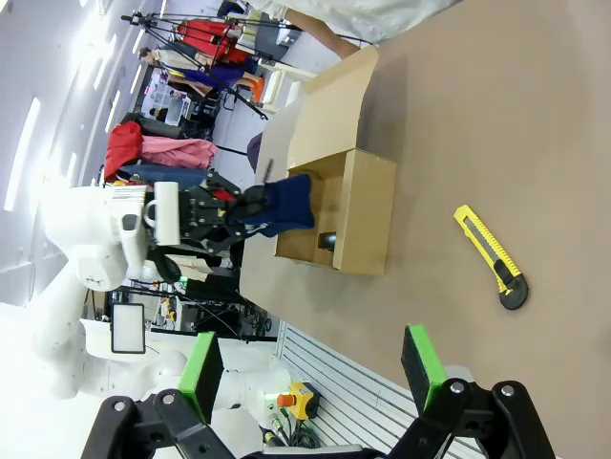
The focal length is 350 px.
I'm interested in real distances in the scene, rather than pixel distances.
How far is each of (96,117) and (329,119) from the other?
6.133 m

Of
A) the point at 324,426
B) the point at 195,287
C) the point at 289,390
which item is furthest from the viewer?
the point at 195,287

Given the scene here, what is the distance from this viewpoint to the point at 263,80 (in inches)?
158.13

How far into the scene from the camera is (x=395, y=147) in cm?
54.0

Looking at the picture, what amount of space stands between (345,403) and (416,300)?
0.428m

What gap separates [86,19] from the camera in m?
2.887

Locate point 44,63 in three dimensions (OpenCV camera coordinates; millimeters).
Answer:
(-2509, -1658, 2306)

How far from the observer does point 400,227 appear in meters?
0.507

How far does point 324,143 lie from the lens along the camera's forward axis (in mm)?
583

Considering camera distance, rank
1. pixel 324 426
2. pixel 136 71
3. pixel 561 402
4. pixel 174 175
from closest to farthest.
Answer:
pixel 561 402 < pixel 324 426 < pixel 174 175 < pixel 136 71

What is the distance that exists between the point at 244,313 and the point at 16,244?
2.609 metres

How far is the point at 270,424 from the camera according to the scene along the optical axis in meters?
0.929

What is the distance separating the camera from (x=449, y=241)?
420mm

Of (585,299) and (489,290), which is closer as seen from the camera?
(585,299)

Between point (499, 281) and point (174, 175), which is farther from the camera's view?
point (174, 175)

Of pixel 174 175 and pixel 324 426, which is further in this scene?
pixel 174 175

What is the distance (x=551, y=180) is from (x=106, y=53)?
596.3 cm

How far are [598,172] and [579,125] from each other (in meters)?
0.057

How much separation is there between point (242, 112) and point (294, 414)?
182.85 inches

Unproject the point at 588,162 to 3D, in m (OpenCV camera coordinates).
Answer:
(0.285, -0.075, 0.259)

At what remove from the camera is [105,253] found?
45.7 centimetres

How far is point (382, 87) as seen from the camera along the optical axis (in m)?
0.590

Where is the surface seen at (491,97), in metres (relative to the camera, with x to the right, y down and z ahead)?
(0.239, -0.181, 0.377)
